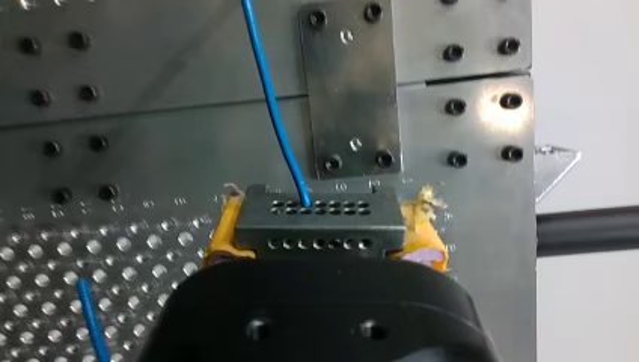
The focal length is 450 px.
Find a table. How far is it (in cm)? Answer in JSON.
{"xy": [151, 151], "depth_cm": 27.6}
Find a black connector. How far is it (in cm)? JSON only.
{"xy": [314, 222], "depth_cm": 11.5}
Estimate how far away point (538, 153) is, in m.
0.284
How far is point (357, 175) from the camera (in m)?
0.266
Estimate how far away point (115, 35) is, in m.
0.264
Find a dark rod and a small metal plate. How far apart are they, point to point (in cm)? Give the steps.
Dark rod: pixel (588, 230), depth ≈ 29.9 cm
Small metal plate: pixel (350, 86), depth ≈ 25.7 cm
Difference across the image ≈ 18.1 cm
Depth difference = 29.9 - 25.7 = 4.2 cm
Distance = sqrt(difference across the image^2 + depth difference^2) = sqrt(18.1^2 + 4.2^2) = 18.6 cm
